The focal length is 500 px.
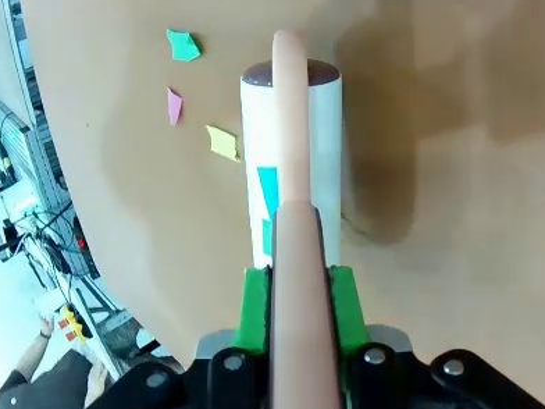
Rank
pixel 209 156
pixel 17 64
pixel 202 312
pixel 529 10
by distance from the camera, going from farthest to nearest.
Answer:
1. pixel 17 64
2. pixel 202 312
3. pixel 209 156
4. pixel 529 10

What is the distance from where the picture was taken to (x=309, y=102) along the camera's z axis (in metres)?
0.18

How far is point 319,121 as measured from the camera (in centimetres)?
18.4

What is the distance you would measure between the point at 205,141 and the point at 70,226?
1.48m

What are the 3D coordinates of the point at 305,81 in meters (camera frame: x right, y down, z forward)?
(0.011, -0.042, 0.168)

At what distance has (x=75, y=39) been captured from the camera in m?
0.47

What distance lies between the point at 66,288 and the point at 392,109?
6.068ft

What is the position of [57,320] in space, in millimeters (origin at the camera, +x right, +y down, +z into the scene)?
(-873, 473, 1882)

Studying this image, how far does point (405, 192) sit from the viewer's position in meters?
0.22

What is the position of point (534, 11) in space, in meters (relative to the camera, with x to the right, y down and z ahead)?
(0.087, -0.064, 0.143)

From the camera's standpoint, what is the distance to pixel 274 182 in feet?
0.64

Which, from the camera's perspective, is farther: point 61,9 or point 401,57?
point 61,9

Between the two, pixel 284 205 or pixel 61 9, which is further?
pixel 61 9

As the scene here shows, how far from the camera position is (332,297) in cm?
13.4

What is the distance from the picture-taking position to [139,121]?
0.42 metres

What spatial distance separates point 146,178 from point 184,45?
0.586 feet

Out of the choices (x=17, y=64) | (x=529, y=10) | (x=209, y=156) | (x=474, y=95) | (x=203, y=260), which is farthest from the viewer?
(x=17, y=64)

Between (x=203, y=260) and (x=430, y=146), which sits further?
(x=203, y=260)

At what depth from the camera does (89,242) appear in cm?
76.2

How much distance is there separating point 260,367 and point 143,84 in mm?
320

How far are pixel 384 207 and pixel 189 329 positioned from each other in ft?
1.24

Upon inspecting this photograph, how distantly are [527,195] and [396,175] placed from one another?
6.4cm

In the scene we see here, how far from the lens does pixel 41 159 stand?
154.0cm
